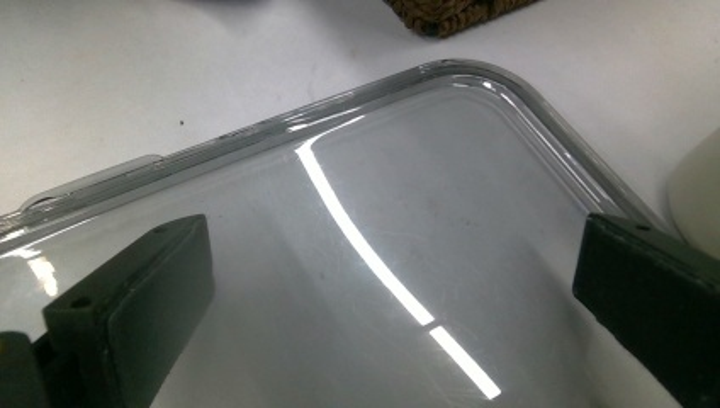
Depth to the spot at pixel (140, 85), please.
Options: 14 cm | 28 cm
14 cm
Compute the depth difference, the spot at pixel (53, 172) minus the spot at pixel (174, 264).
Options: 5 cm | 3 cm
5 cm
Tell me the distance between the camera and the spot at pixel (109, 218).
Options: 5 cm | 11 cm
11 cm
